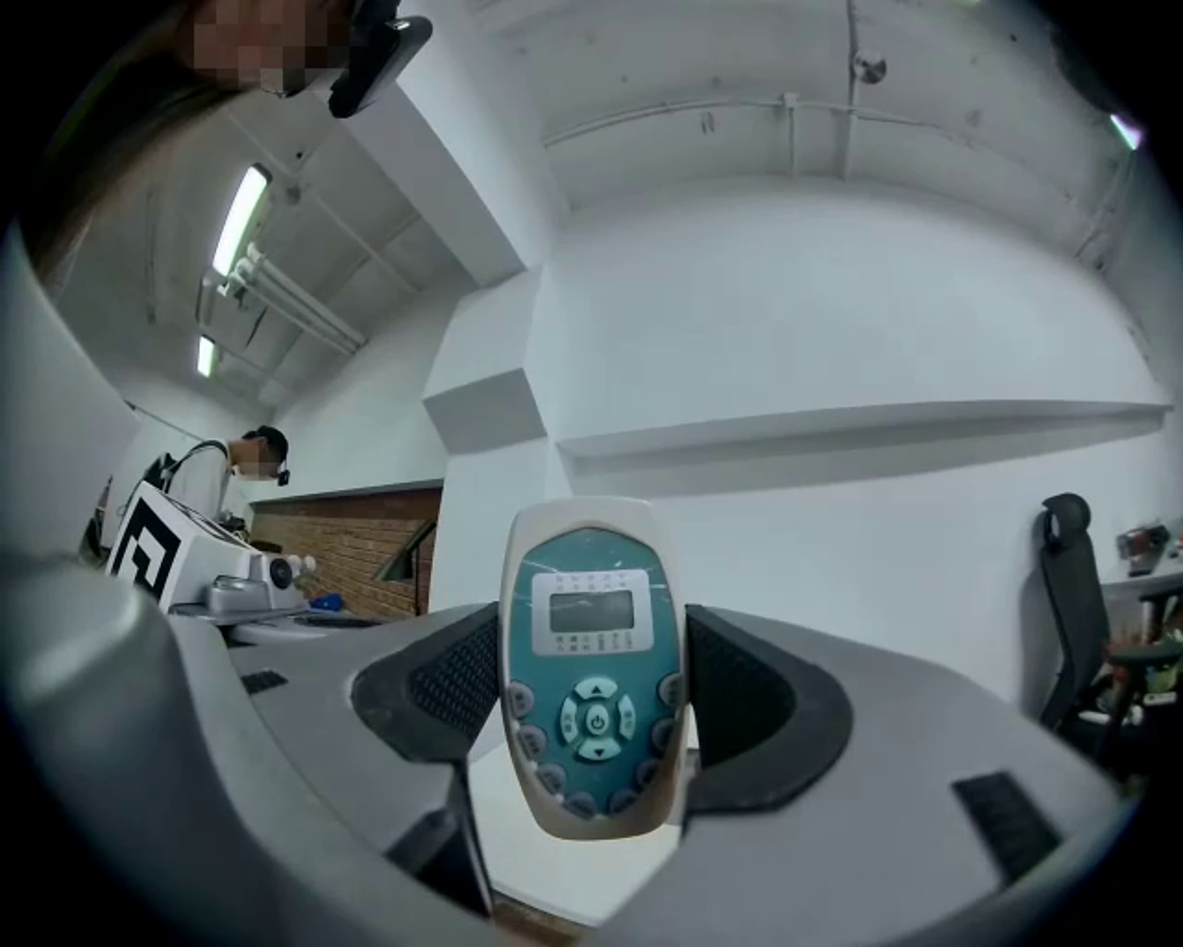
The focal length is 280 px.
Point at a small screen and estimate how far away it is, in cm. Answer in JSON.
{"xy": [592, 611], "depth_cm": 7.7}
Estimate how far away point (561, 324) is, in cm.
94.0
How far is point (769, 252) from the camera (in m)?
0.803
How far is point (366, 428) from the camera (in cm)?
133.3
